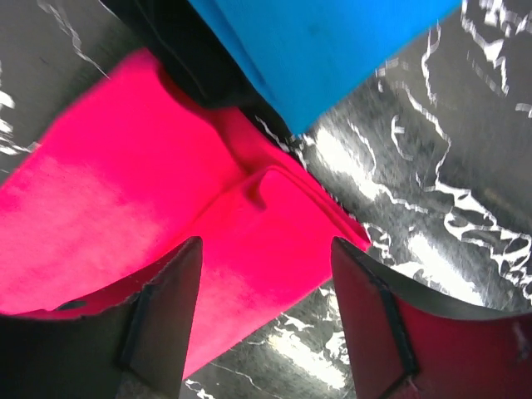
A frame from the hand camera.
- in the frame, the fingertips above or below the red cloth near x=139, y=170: below
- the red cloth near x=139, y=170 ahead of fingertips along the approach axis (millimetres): 47
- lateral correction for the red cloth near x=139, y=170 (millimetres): left by 69
